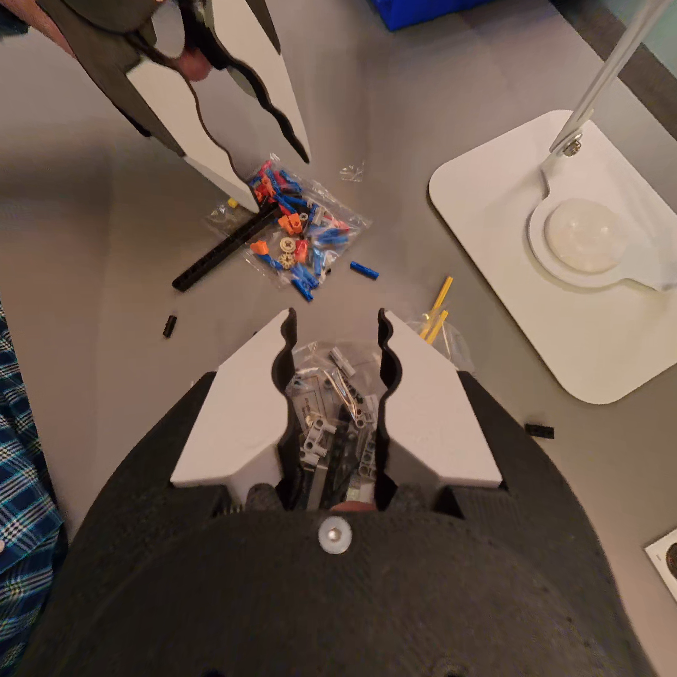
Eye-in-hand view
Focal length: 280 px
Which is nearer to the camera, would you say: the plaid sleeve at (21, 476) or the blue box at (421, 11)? plaid sleeve
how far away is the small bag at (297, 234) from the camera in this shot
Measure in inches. 9.3
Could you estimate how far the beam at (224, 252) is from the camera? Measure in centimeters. 22.6
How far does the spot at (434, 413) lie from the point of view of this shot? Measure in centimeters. 7.8
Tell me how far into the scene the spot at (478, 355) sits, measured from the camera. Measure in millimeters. 215
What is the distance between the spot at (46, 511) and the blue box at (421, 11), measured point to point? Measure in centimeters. 50.7
